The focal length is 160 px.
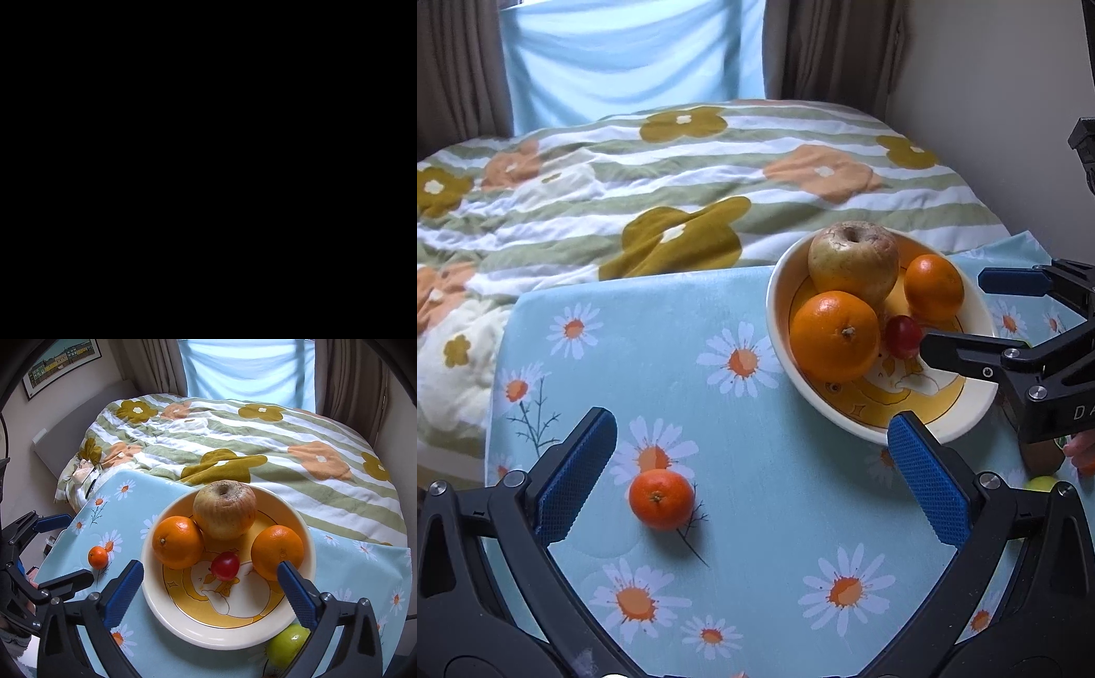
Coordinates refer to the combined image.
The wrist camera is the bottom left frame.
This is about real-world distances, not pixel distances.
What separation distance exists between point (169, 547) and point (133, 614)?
11.9 cm

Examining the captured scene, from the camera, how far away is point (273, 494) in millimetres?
190

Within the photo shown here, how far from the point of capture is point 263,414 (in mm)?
707

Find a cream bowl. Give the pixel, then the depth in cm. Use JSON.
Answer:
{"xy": [234, 634], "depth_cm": 12.9}

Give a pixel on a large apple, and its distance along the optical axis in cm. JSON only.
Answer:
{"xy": [223, 509], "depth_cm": 15.1}

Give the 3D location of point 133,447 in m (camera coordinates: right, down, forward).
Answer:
(-0.427, -0.394, 0.773)

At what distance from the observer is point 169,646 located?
5.60 inches

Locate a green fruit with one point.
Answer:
(286, 648)

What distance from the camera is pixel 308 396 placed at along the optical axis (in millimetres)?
806

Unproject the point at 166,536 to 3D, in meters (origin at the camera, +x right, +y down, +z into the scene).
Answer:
(-0.043, 0.019, 0.159)

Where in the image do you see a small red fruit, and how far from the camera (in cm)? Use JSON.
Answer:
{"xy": [225, 565], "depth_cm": 16.1}

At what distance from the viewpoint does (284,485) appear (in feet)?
1.50

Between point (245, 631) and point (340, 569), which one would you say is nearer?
point (245, 631)

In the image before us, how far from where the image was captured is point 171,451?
670mm

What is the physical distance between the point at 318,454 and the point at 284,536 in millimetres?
587

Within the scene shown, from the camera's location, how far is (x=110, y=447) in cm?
75.2

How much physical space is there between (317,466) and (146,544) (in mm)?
595

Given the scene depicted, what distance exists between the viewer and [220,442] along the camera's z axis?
64.5cm

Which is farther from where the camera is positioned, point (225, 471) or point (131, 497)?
point (225, 471)

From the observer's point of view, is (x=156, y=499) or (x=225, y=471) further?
(x=225, y=471)

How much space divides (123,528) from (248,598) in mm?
222
